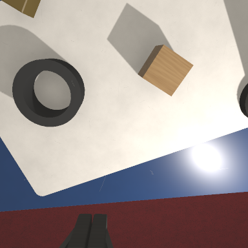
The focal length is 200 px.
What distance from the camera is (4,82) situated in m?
0.342

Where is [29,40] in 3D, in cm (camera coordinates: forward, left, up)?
(32.3, 15.9, 14.1)

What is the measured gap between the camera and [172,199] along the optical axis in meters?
1.565

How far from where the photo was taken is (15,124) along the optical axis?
0.370m

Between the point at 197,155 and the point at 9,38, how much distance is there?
1.367 feet

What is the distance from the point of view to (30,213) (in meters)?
1.530

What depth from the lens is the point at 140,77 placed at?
35.7 centimetres

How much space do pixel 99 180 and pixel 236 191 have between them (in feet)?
1.015

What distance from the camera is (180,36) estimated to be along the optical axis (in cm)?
33.9

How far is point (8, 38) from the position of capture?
1.047 feet

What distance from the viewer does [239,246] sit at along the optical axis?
1788 mm

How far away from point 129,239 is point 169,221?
1.229 feet

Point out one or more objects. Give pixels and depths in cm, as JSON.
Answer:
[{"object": "block", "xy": [165, 69], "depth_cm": 30.1}]

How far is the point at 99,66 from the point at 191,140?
0.235m

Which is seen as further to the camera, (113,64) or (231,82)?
(231,82)

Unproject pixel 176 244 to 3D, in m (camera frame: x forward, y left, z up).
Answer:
(1.735, -0.454, -1.044)

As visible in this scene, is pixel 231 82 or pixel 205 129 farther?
pixel 205 129
